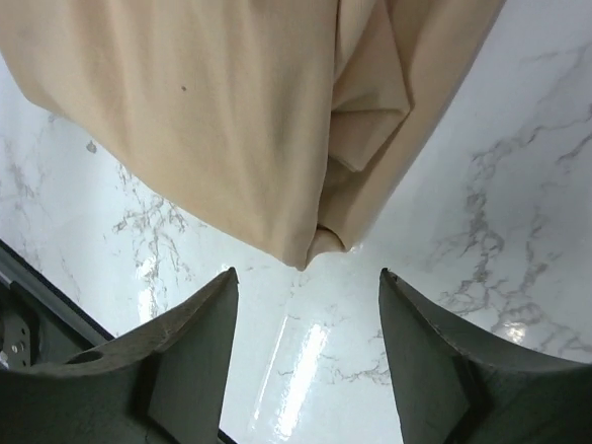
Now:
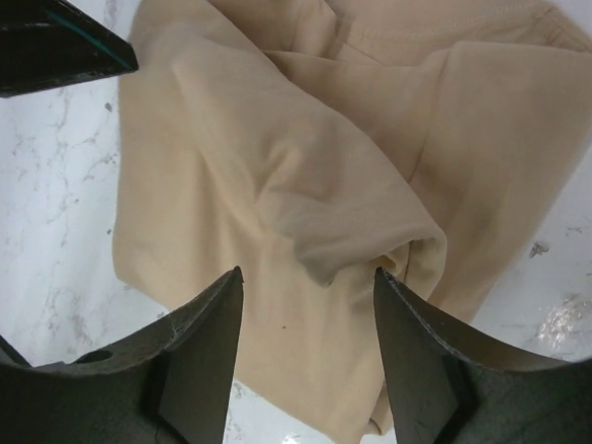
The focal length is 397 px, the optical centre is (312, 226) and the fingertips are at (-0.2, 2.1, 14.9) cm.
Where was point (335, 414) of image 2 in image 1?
[281, 222]
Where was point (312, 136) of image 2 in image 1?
out of view
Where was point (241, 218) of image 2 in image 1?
out of view
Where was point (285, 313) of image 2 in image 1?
[182, 66]
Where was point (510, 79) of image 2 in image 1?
out of view
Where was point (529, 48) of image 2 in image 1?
out of view
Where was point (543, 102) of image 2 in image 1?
out of view
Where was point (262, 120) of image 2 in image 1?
out of view
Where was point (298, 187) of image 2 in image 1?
out of view
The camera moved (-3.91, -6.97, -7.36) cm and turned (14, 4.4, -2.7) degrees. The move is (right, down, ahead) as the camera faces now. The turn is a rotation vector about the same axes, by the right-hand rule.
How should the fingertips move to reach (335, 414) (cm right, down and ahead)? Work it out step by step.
In image 1: (281, 222)
Lens distortion: small
Without the rotation = (281, 222) rotated by (-14, -4.4, 2.7) degrees = (247, 319)
Parallax in y = 319 - 414 = -95 px
Pixels from centre = 319 - 226 = 93 px
Depth = (focal length * move down - pixels from centre * move ahead) / parallax = (397 * (-6.97) - 93 * (-7.36)) / (-95) = (-2767.09 - (-684.48)) / (-95) = -2082.61 / (-95) = 21.9 cm
Right of the camera = (x - centre x) * depth / focal length = (335 - 312) * 21.9 / 397 = 1.3 cm
Down from the camera = (y - centre y) * depth / focal length = (414 - 226) * 21.9 / 397 = 10.4 cm
Offset = (right, down, depth) - fingertips = (1.3, 10.4, 21.9) - (-0.2, 2.1, 14.9) = (1.5, 8.3, 7.0) cm
Would closing now pinch that exact spot? no
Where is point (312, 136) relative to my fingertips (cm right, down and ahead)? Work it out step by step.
In image 1: out of view, so can't triangulate
Estimated depth: about 17.4 cm
Right of the camera = (x - centre x) * depth / focal length = (312 - 312) * 17.4 / 397 = 0.0 cm
Down from the camera = (y - centre y) * depth / focal length = (136 - 226) * 17.4 / 397 = -3.9 cm
Offset = (right, down, depth) - fingertips = (0.0, -3.9, 17.4) - (-0.2, 2.1, 14.9) = (0.2, -6.0, 2.5) cm
Would closing now pinch that exact spot? no
